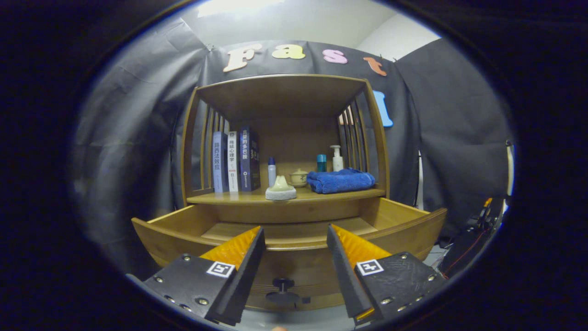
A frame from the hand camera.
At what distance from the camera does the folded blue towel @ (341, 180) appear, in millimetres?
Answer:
386
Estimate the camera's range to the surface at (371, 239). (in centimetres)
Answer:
12.9
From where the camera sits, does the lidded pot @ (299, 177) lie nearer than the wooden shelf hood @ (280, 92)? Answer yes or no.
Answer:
No
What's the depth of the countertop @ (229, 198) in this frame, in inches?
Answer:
14.5
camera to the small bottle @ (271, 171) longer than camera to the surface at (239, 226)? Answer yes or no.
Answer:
Yes
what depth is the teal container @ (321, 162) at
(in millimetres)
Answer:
618
